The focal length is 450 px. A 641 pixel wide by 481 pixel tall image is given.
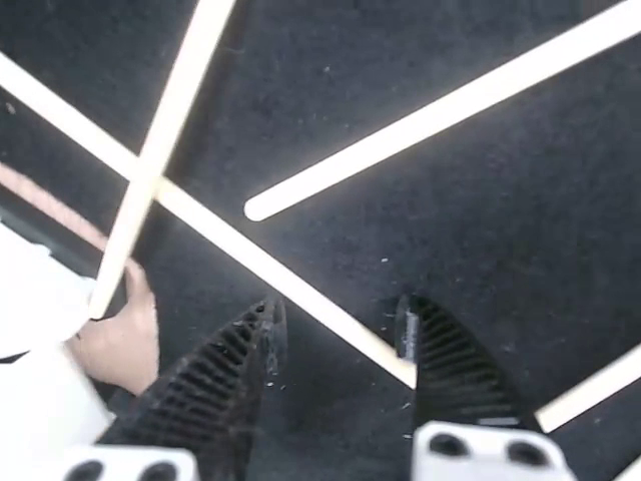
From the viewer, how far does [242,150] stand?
4.09 inches

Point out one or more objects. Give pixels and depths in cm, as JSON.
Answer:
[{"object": "diagonal chopstick", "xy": [250, 257], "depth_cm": 11.7}]

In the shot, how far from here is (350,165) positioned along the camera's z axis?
10.2cm

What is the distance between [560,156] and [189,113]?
3.12 inches

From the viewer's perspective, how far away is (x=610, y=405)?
124 mm

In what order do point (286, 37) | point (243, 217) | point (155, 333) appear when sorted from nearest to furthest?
point (286, 37), point (243, 217), point (155, 333)

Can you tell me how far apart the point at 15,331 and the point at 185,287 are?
0.149ft

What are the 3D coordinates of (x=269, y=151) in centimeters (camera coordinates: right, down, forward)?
(-1.0, -1.9, 10.3)

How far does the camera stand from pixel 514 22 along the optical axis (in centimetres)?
8.3

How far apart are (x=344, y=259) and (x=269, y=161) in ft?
0.099

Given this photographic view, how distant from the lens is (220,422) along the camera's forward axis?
0.085 m

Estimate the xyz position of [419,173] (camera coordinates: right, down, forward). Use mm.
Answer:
(23, -13, 100)

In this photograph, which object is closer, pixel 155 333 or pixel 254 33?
pixel 254 33

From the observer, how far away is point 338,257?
113mm

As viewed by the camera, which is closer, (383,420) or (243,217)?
(243,217)

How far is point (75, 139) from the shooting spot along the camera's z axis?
10.9 cm

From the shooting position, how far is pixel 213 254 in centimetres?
11.9

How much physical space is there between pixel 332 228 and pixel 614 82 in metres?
0.064
